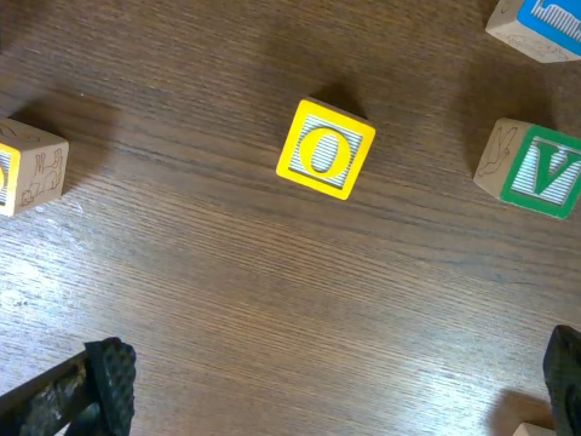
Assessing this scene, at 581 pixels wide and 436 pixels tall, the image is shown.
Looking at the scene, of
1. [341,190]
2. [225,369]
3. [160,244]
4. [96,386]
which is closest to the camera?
[96,386]

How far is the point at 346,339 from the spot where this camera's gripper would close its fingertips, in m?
0.12

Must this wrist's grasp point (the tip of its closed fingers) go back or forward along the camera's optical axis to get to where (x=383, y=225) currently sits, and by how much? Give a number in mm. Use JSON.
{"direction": "forward", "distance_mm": 92}

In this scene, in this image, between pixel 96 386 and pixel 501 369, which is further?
pixel 501 369

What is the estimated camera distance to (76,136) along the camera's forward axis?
0.19m

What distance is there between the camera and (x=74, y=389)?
7.4 cm

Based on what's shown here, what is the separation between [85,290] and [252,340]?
92 millimetres

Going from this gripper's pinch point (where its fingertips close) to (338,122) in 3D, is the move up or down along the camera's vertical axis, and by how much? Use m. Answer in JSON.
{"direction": "up", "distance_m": 0.069}

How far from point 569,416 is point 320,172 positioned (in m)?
0.11

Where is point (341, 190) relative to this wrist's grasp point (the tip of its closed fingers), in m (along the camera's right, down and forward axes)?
(0.012, -0.045, 0.058)

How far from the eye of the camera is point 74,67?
0.18 m

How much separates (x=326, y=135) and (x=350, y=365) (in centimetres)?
13.3

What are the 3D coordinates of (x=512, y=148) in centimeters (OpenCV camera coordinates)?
(8.6, -2.7, 14.5)

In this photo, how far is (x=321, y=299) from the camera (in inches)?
8.01

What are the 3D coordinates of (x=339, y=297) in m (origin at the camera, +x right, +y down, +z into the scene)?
(0.026, 0.041, 0.202)

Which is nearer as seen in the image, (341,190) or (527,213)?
(341,190)

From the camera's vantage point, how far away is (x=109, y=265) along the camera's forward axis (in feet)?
0.69

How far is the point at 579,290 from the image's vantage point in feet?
0.60

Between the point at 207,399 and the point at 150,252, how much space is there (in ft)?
0.31

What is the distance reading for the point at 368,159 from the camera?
17.7cm

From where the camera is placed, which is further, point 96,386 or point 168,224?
point 168,224

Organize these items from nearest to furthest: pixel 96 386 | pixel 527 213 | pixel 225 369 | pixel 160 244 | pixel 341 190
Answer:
pixel 96 386 < pixel 341 190 < pixel 527 213 < pixel 160 244 < pixel 225 369

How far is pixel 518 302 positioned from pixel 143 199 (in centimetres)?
19.5

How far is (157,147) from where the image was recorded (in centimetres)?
18.8

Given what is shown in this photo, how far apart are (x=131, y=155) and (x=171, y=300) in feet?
0.25

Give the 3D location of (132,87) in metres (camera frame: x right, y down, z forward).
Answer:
(-0.069, -0.058, 0.181)

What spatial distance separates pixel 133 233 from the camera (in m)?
0.20
